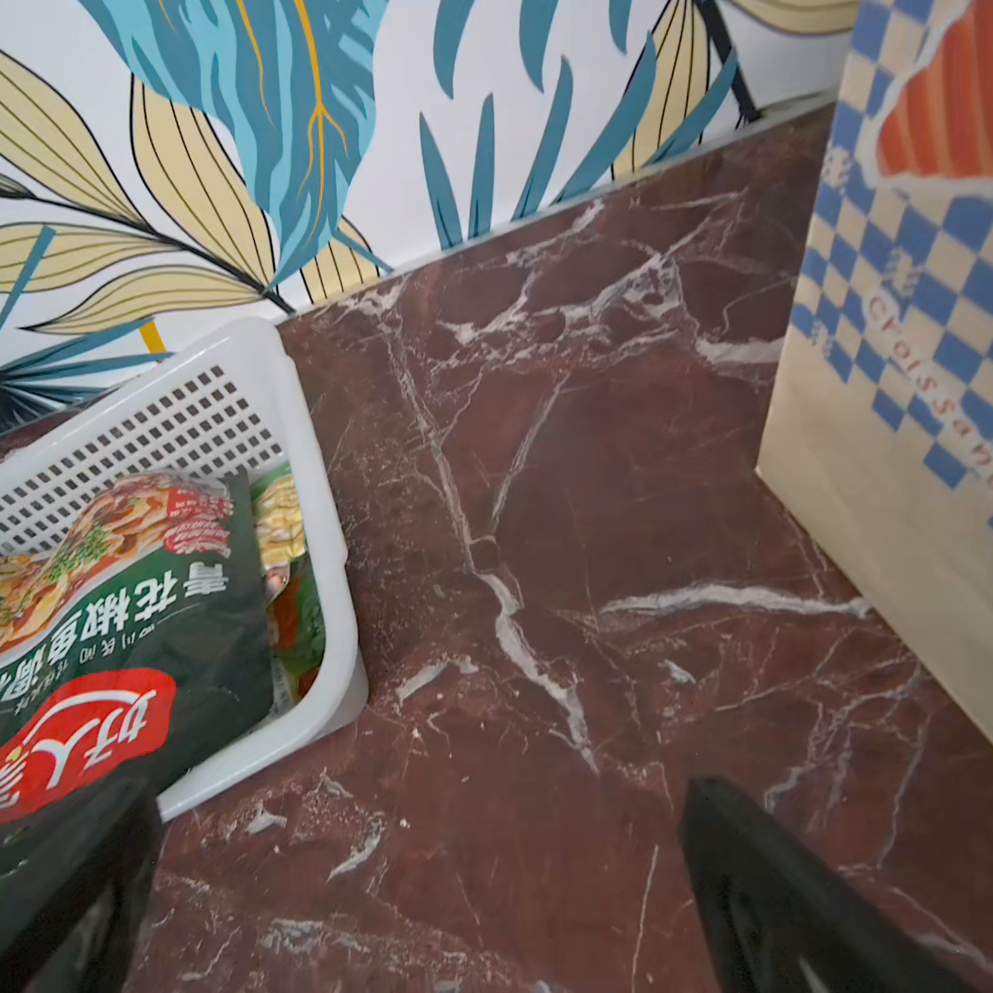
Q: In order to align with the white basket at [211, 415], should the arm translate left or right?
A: left
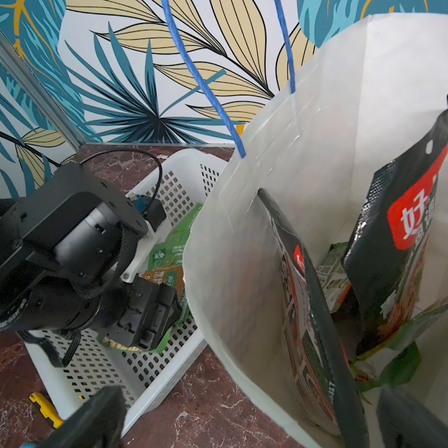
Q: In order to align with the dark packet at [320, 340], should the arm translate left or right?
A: right
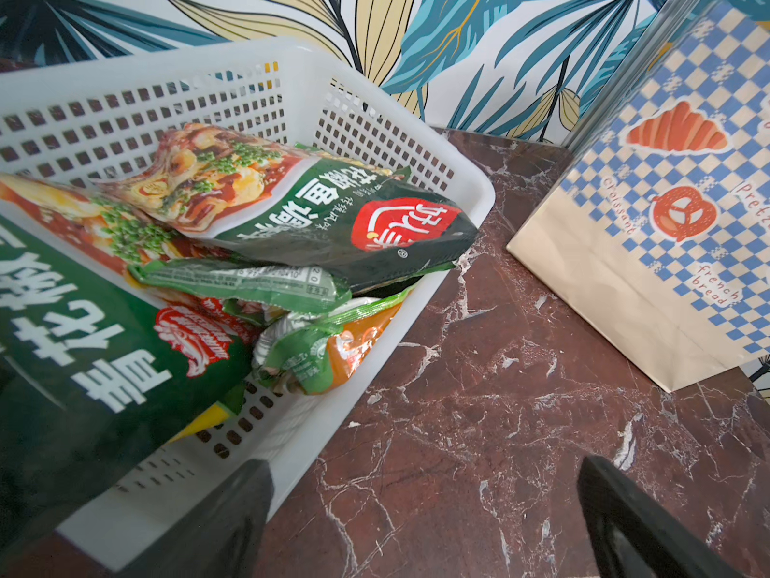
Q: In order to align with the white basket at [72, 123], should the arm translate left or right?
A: left
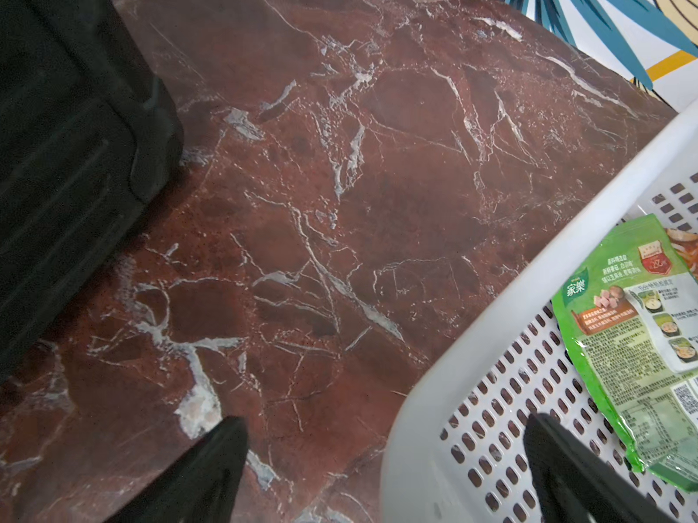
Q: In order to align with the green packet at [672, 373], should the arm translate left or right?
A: right
